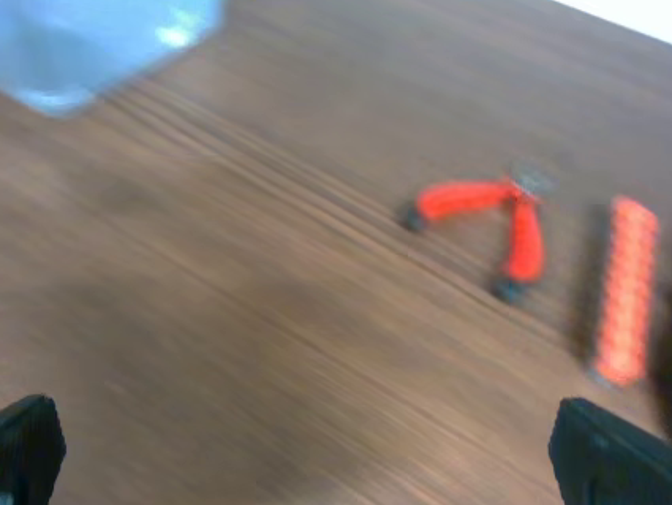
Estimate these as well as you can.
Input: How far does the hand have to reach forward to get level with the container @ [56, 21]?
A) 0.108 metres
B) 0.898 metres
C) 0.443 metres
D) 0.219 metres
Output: D)
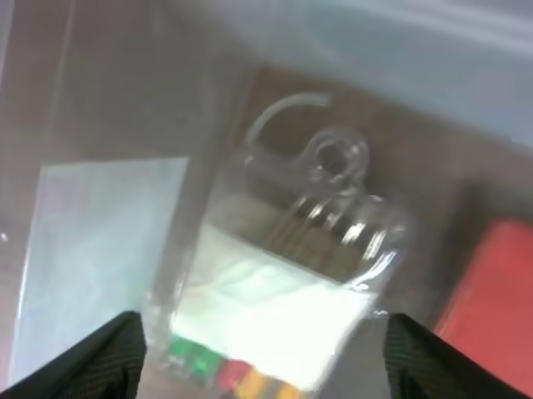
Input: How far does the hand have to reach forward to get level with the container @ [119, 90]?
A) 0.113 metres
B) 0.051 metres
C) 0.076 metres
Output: A)
